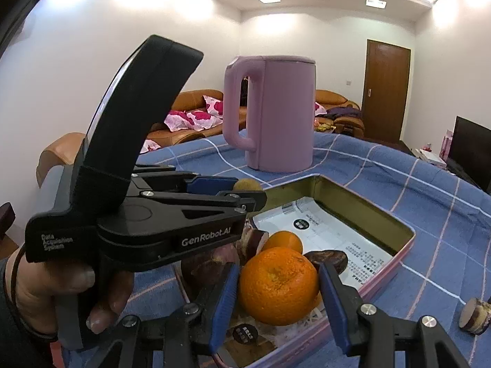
the orange fruit at (277, 284) observed depth - 10.3 cm
the pink cartoon-printed paper tub at (330, 217) observed depth - 26.7 cm
the handle at (252, 66) observed depth - 27.6 cm
